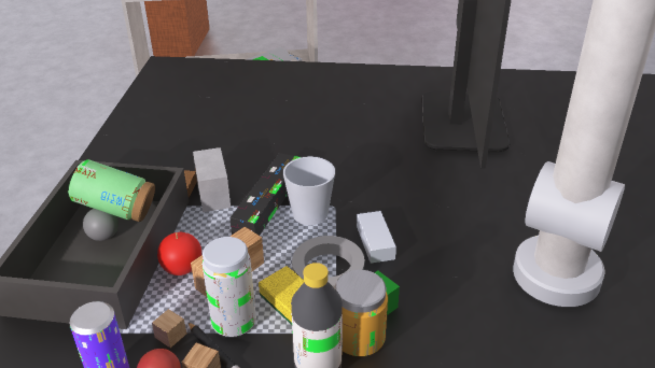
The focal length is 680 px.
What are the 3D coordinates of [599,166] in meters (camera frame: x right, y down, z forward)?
(0.358, -0.024, 0.893)

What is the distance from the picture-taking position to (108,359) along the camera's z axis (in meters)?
0.85

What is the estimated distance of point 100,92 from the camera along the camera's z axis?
277.5 centimetres

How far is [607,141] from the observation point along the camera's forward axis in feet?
2.86

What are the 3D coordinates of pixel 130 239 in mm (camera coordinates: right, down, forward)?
(-331, 93, 1140)

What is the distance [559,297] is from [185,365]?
54.2 cm

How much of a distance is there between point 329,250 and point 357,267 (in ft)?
0.23

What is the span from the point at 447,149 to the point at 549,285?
1.367 ft

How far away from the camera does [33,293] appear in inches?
38.12

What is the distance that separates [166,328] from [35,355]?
190 mm

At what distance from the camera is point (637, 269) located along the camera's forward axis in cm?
107.9

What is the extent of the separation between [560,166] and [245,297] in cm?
46.8

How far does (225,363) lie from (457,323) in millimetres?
336

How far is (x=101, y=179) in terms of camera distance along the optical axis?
1.07 meters

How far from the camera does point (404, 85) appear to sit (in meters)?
1.56

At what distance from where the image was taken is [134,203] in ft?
3.54

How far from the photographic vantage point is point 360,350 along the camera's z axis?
93.2 cm

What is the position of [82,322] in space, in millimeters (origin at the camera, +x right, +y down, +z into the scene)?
(-298, 168, 825)
